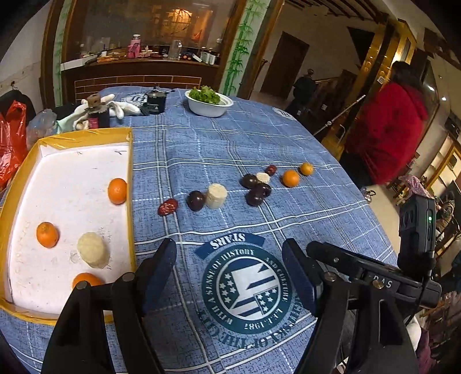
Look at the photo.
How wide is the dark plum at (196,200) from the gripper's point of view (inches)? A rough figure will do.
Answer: 1 inch
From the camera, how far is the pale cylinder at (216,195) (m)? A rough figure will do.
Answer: 0.24 meters
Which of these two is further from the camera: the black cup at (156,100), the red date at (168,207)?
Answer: the black cup
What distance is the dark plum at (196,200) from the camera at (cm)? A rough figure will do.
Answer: 24 centimeters
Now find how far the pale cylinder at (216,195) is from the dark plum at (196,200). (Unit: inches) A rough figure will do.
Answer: 1 inch
